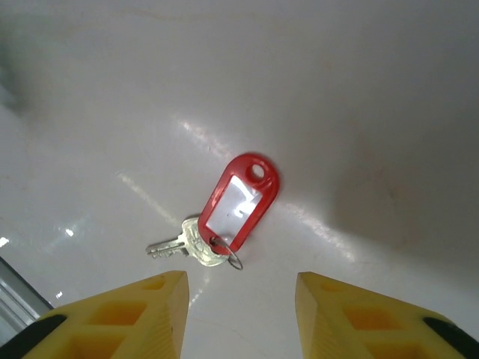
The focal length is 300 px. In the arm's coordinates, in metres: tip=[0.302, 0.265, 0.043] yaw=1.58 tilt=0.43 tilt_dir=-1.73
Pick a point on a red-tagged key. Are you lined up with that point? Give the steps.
Red-tagged key: at (238, 203)
Where the gripper would land: (272, 237)
Offset right in the image: about -0.014 m
Offset up in the image: about 0.013 m
Image right, in the arm's axes = (cos(yaw), sin(yaw)) = (cos(1.58), sin(1.58)) = (-0.009, 1.000)
Image up, in the arm's axes = (-sin(yaw), cos(yaw)) = (-1.000, -0.009)
Move = offset right * image right + offset up * image up = -0.014 * (-0.009, 1.000) + 0.013 * (-1.000, -0.009) = (-0.013, -0.014) m
New position = tip + move = (0.302, 0.265) + (-0.013, -0.014) = (0.289, 0.251) m
Length of the move = sqrt((-0.013)^2 + (-0.014)^2) = 0.019 m
Lined up (within 0.02 m)? 0.019 < 0.02, so yes
